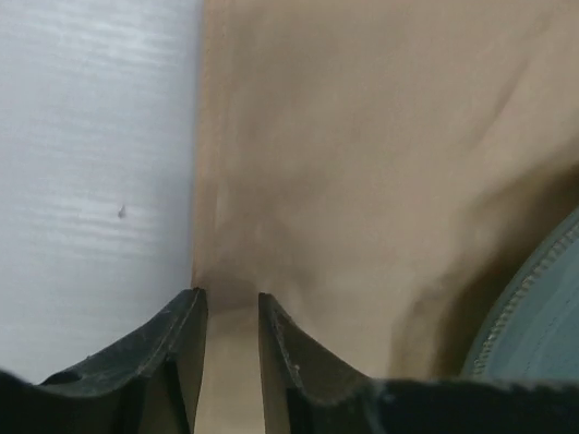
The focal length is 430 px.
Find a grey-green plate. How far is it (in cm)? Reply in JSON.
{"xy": [533, 335], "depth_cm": 15.9}
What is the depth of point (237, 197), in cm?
13.7
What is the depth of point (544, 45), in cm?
12.5
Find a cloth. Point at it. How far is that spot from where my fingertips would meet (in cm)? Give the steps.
Where the fingertips would meet: pixel (230, 298), depth ≈ 15.0 cm
Cloth: pixel (393, 137), depth ≈ 13.1 cm
Forward = object depth - fingertip depth = 13.1 - 15.0 = -1.9 cm
Right of the fingertips ≈ 5.1 cm
Down from the fingertips ≈ -5.1 cm
Distance = sqrt(forward^2 + right^2 + down^2) = sqrt((-1.9)^2 + 5.1^2 + (-5.1)^2) = 7.5 cm
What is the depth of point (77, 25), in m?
0.117
